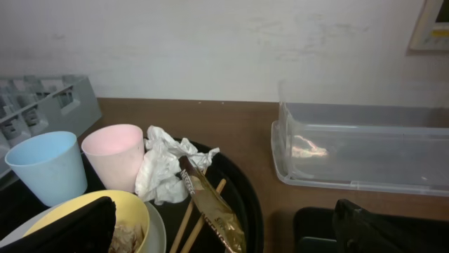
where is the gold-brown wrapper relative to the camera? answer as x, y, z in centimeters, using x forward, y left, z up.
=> (26.5, 0.4, -10.4)
